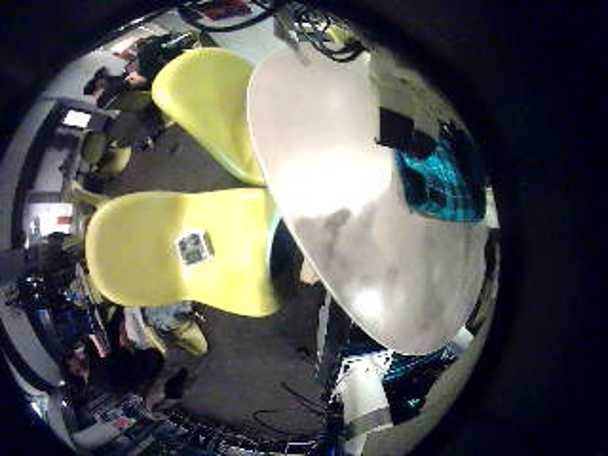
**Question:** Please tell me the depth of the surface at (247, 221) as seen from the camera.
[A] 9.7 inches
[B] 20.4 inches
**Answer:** [B] 20.4 inches

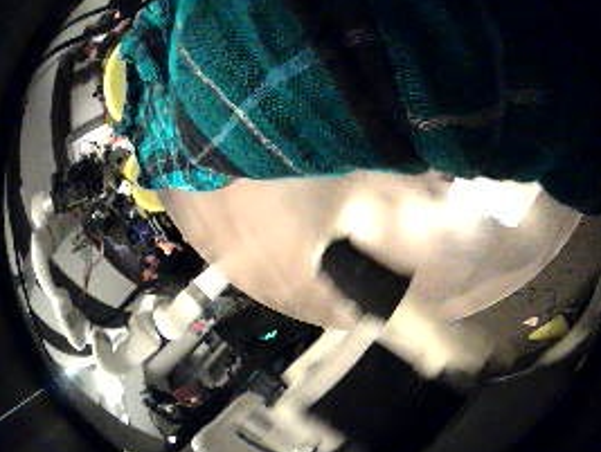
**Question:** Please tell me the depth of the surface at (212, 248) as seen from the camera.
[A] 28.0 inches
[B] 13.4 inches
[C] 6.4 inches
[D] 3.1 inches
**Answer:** [B] 13.4 inches

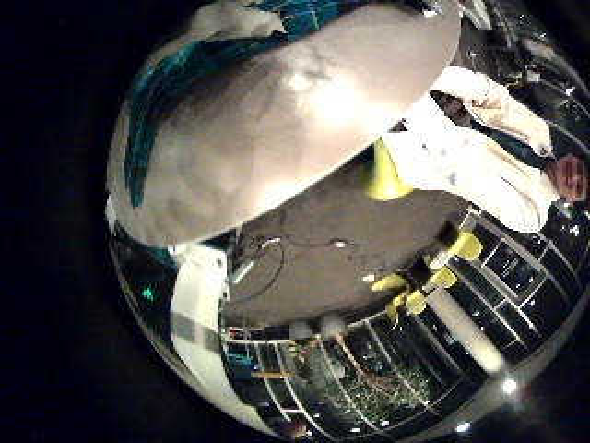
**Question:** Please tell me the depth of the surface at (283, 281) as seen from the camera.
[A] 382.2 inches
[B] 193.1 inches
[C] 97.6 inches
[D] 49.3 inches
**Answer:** [D] 49.3 inches

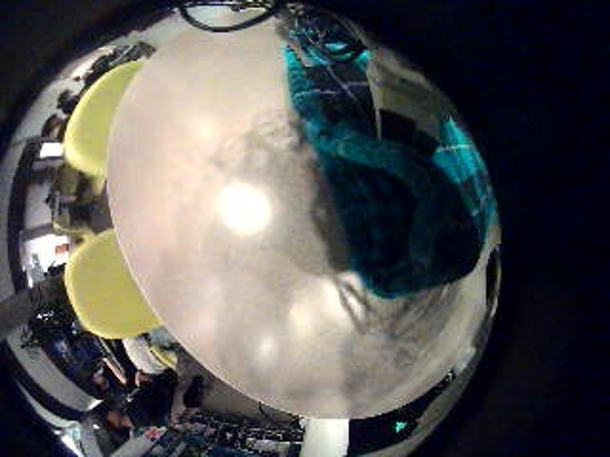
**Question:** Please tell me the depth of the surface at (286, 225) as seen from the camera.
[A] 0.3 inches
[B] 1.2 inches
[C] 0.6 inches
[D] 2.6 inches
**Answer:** [D] 2.6 inches

